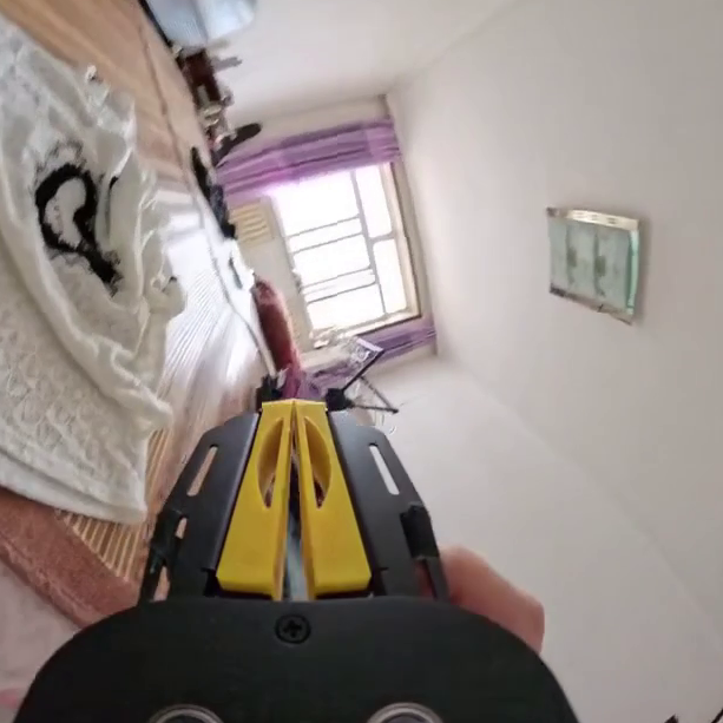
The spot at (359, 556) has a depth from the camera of 63 millimeters.
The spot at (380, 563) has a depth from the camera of 62 millimeters.
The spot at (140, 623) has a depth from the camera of 37 millimeters.
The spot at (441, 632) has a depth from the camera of 45 millimeters.
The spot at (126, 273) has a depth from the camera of 380 millimeters.
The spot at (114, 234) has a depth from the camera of 365 millimeters.
